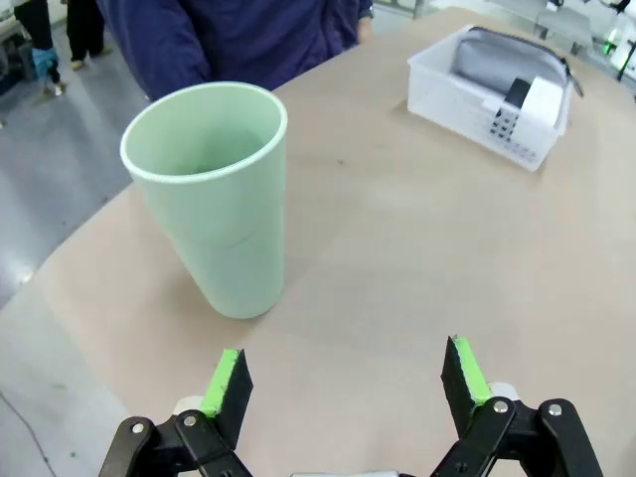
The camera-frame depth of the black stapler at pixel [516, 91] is 43 cm.
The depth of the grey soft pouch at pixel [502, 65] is 48 cm.
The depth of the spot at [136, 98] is 199 cm.
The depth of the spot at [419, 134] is 43 cm.
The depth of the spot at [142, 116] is 18 cm.
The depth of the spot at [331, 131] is 43 cm.
